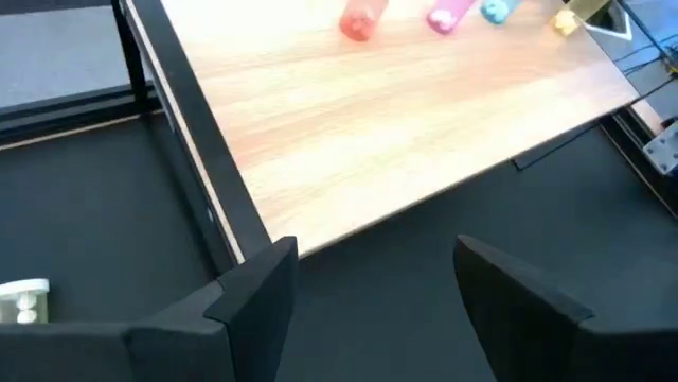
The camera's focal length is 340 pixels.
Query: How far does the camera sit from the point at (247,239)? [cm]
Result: 11.9 centimeters
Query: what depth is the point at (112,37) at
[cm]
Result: 125.8 centimeters
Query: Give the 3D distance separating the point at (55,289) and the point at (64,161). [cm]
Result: 10.1 centimeters
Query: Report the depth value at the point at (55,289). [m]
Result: 0.238 meters
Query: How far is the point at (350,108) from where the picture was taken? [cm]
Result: 19.7 centimeters
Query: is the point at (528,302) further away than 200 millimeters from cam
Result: No
